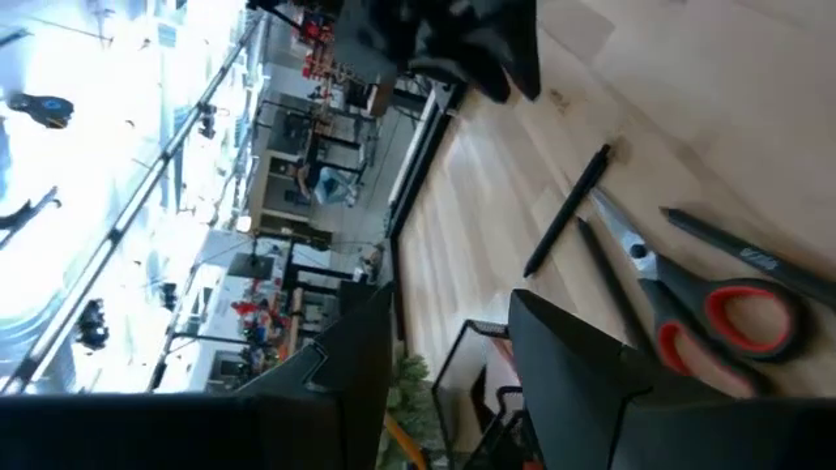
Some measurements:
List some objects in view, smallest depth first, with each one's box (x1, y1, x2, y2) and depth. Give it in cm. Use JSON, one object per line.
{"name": "scissors", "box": [592, 189, 805, 397], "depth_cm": 25.0}
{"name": "black pen", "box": [524, 144, 611, 277], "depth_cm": 34.8}
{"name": "green plant", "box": [378, 351, 440, 470], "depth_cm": 46.2}

